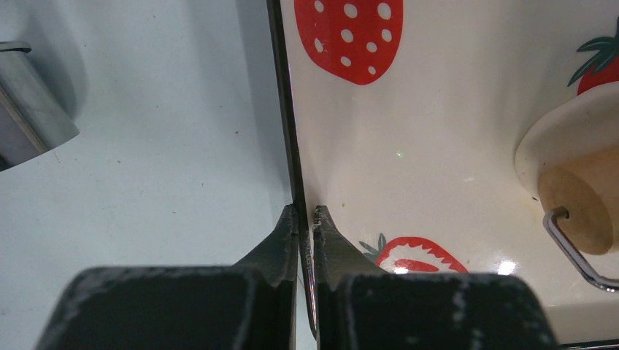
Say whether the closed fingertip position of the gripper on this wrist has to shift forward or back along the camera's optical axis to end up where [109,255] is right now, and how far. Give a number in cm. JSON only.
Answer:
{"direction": "forward", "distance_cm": 2.0}

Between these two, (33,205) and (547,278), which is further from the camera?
(547,278)

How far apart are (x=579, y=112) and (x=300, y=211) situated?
13.3 centimetres

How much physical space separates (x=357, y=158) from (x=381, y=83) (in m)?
0.036

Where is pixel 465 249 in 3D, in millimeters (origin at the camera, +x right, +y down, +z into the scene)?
(85, 41, 173)

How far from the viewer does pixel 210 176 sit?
0.154 meters

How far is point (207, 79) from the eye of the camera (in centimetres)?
13.7

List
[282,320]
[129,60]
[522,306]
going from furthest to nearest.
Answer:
1. [129,60]
2. [282,320]
3. [522,306]

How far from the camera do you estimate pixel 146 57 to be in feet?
0.433

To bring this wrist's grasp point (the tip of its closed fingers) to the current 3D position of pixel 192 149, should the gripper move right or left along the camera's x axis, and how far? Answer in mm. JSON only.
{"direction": "left", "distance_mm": 55}

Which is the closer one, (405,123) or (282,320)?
(282,320)

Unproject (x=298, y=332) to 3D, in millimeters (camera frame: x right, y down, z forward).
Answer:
(-7, 92, 183)

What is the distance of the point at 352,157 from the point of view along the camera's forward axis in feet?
0.491

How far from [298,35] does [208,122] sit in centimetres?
5.6

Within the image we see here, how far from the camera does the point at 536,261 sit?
17.9 centimetres

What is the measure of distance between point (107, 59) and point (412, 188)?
150mm

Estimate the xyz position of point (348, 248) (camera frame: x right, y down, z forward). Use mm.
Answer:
(11, 22, 94)

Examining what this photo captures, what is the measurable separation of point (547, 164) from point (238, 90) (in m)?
0.143

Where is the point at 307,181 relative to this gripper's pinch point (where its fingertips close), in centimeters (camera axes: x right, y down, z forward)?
(0.0, -1.6, 0.3)

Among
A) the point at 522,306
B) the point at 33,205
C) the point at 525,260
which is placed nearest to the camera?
the point at 522,306

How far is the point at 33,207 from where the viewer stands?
157 millimetres

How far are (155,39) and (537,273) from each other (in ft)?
0.769

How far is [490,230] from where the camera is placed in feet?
0.557

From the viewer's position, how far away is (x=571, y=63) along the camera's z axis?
0.137m

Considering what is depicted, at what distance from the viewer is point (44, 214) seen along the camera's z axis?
15.8cm

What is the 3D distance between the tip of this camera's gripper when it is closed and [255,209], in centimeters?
3.0
